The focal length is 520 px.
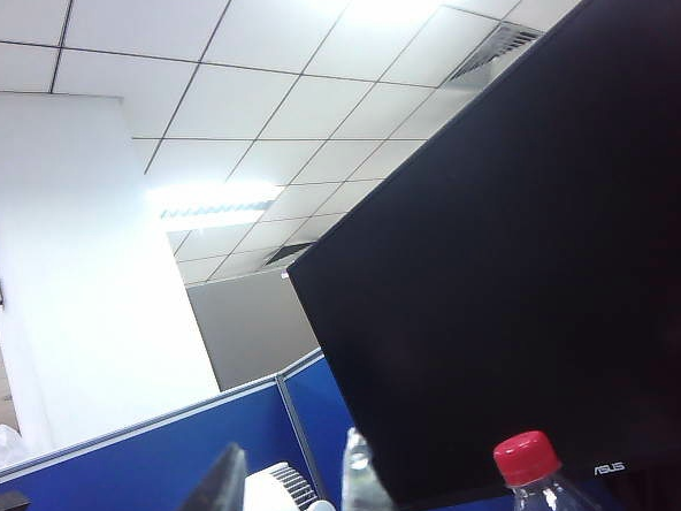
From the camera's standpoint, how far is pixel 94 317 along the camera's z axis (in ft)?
6.045

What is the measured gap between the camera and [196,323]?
2.008 meters

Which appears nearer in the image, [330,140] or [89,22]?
[89,22]

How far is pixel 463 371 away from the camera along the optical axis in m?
0.561

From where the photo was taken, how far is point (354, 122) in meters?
3.493

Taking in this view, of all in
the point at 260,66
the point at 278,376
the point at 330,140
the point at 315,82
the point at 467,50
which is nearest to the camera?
the point at 278,376

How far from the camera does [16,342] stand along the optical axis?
69.08 inches

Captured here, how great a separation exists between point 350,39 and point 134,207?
4.682 feet

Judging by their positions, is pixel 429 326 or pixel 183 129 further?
pixel 183 129

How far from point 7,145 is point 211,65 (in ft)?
3.132

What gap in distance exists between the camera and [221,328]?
79.00 inches

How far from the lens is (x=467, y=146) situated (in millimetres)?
513

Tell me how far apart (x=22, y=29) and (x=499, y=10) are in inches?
96.74

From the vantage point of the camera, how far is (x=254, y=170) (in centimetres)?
351.0

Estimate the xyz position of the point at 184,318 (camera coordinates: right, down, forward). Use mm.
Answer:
(-597, 240, 2012)

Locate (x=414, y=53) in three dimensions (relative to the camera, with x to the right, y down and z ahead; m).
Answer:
(0.438, -1.193, 3.076)

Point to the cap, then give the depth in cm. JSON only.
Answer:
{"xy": [525, 455], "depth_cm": 24.5}

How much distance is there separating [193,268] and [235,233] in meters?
0.591
